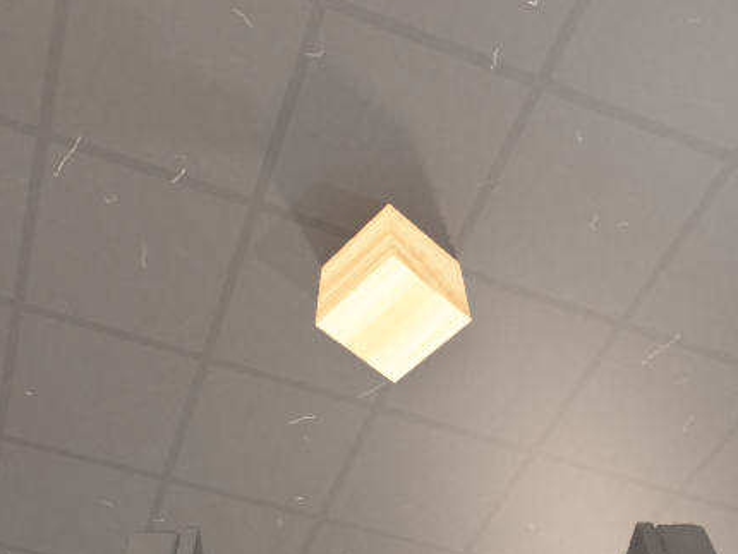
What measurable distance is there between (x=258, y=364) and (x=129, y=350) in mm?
39

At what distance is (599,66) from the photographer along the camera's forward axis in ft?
0.564

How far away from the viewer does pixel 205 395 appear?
0.228 m

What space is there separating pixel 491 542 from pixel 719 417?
92 mm

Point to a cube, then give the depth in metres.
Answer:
[392,295], 0.174 metres

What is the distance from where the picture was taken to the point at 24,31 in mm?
168

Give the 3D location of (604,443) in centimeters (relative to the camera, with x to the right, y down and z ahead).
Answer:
(7.8, 5.5, 23.8)

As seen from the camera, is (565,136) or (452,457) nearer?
(565,136)

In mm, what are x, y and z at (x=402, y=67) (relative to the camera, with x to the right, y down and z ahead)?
(8, -51, 172)

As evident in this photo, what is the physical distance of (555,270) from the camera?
0.203m

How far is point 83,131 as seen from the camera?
181 millimetres

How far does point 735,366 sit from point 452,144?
0.383 feet

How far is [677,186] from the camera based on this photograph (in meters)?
0.189

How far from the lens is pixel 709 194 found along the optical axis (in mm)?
190

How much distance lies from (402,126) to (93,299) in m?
0.104

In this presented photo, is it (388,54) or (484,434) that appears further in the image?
(484,434)

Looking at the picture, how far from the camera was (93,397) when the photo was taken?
0.228 metres
